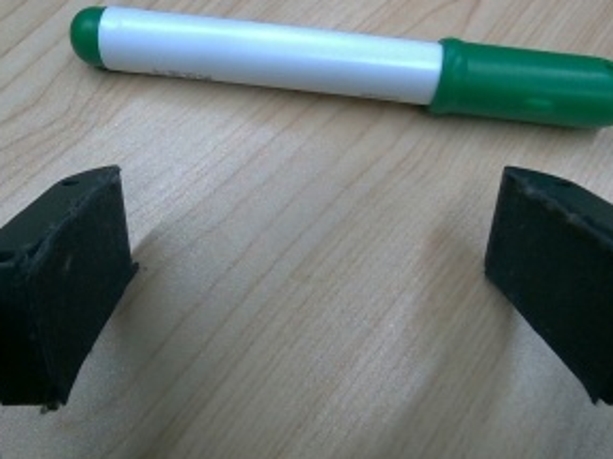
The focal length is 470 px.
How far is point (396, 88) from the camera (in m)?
0.107
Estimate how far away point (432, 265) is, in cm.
10.1
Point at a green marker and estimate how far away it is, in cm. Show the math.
Pixel: (569, 90)
Opposite edges: (354, 95), (360, 35)
Span in the image = sqrt((360 - 354)^2 + (95 - 35)^2) = 60 px
Actual span: about 1.4 cm
Distance from the camera = focal length * actual span / span in the image = 470 * 1.4 / 60 = 11.0 cm
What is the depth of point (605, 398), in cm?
6.2
